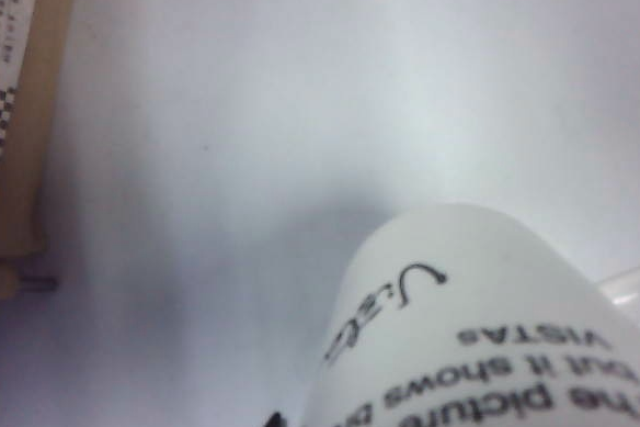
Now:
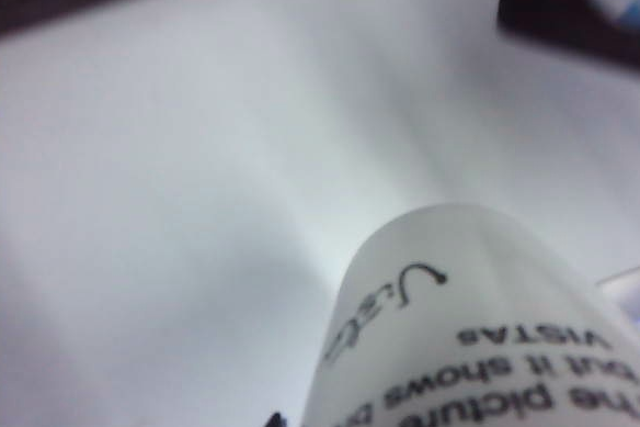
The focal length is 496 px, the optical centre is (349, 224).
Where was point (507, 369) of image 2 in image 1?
on the gripper
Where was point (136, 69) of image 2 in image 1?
out of view
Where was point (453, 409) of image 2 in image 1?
on the gripper
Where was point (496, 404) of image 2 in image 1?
on the gripper
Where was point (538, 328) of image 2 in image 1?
on the gripper
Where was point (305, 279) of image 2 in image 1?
out of view
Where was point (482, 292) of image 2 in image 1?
moved
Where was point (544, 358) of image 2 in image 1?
on the gripper
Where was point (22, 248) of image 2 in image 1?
[395, 42]
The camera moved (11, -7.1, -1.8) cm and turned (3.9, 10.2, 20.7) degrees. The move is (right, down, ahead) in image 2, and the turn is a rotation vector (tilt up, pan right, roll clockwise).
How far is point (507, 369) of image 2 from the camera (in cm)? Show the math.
In image 1: it moves with the camera, so can't triangulate
Estimated depth: about 7.2 cm
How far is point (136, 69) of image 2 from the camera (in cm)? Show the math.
In image 1: out of view, so can't triangulate
Estimated depth: about 26.6 cm
